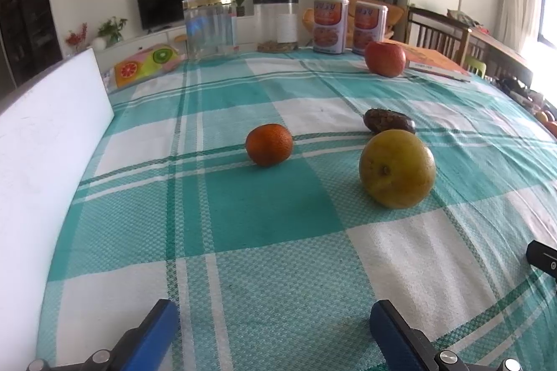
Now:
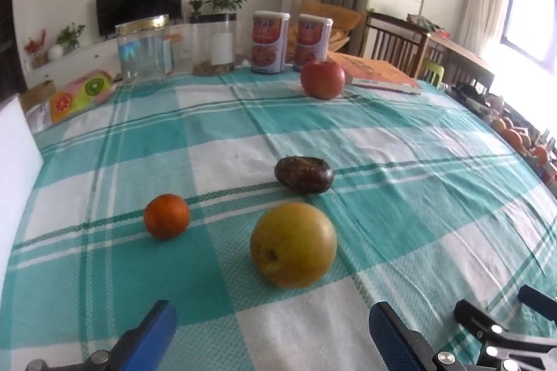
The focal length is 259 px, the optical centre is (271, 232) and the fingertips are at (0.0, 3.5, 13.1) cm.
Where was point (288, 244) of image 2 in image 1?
[400, 157]
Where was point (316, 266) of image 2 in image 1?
[425, 179]
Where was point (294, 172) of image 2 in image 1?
[384, 117]
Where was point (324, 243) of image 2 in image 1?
[430, 160]
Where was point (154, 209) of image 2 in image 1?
[258, 135]
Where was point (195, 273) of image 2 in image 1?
[301, 194]
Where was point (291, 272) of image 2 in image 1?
[403, 185]
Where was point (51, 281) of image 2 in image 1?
[129, 206]
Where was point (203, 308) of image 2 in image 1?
[312, 225]
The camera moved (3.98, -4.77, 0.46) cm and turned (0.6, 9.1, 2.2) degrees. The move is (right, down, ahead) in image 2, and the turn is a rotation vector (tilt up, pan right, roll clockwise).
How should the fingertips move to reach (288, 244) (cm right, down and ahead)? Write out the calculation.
Match in image 1: (400, 157)
Lens distortion: too large to triangulate
Depth: about 12.9 cm
Right of the camera = (x - centre x) * depth / focal length = (288 - 271) * 12.9 / 259 = 0.8 cm
Down from the camera = (y - centre y) * depth / focal length = (244 - 232) * 12.9 / 259 = 0.6 cm
From the fingertips = (right, down, depth) - fingertips = (0.8, 0.6, 12.9) - (0.0, 3.5, 13.1) = (0.8, -2.9, -0.2) cm
If I closed now, would that point be between the fingertips? no
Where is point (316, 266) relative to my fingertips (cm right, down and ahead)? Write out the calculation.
Match in image 1: (425, 179)
Lens distortion: too large to triangulate
Depth: about 13.2 cm
Right of the camera = (x - centre x) * depth / focal length = (316 - 271) * 13.2 / 259 = 2.3 cm
Down from the camera = (y - centre y) * depth / focal length = (266 - 232) * 13.2 / 259 = 1.7 cm
From the fingertips = (right, down, depth) - fingertips = (2.3, 1.7, 13.2) - (0.0, 3.5, 13.1) = (2.3, -1.8, 0.1) cm
If I closed now, would that point be between the fingertips? maybe
